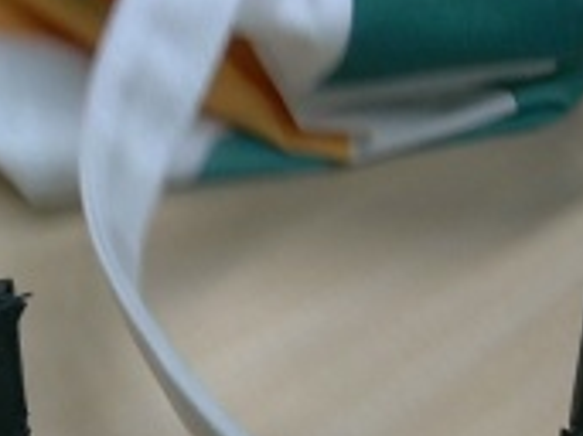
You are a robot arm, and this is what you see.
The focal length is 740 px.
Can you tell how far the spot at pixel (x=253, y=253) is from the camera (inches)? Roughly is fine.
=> 8 inches
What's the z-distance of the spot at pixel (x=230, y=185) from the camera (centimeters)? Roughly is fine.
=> 22 centimeters
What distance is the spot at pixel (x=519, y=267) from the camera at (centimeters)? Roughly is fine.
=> 23 centimeters
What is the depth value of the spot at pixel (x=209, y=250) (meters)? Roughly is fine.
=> 0.20 meters
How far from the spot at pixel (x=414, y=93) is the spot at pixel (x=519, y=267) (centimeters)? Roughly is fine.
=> 6 centimeters
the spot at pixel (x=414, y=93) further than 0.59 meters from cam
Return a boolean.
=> false
